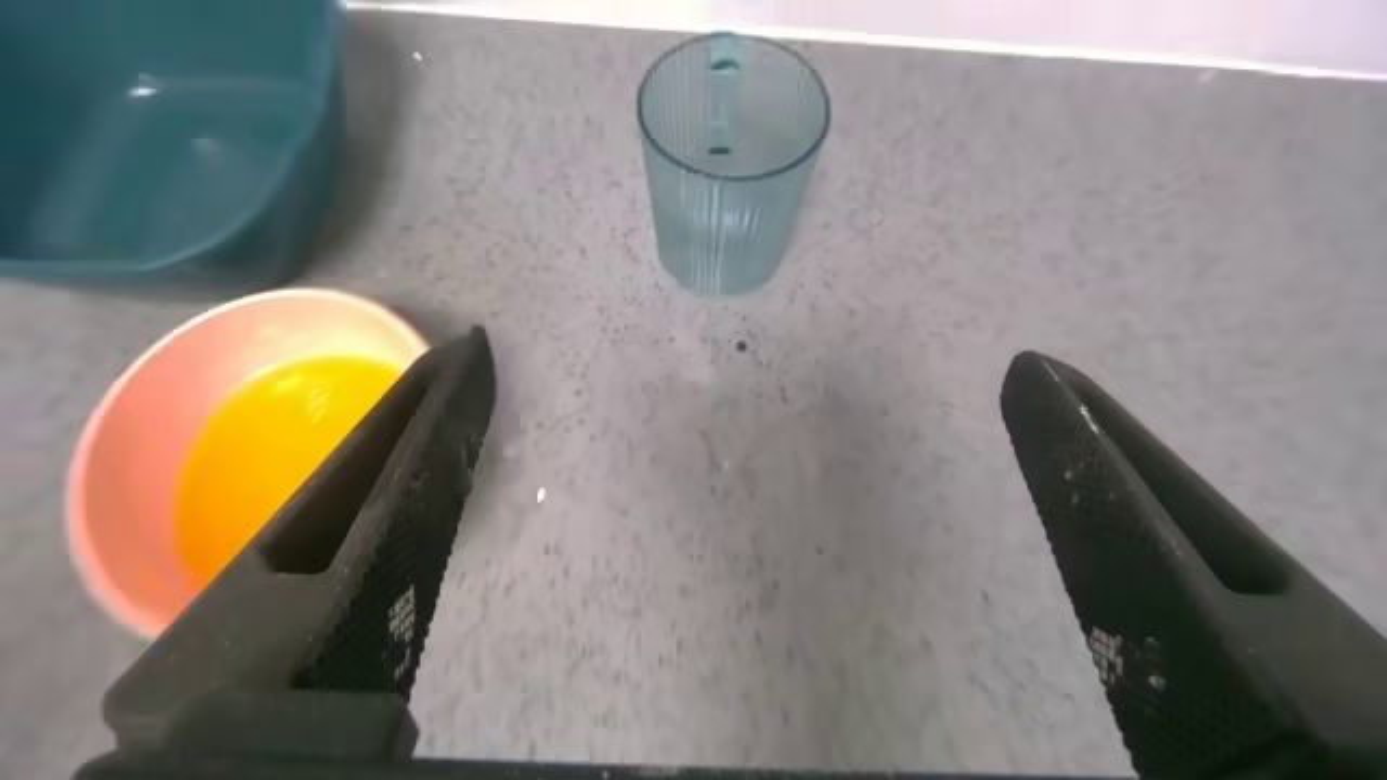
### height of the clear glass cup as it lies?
10.7 centimetres

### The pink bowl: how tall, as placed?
7.4 centimetres

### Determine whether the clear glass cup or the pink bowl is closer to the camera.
the pink bowl

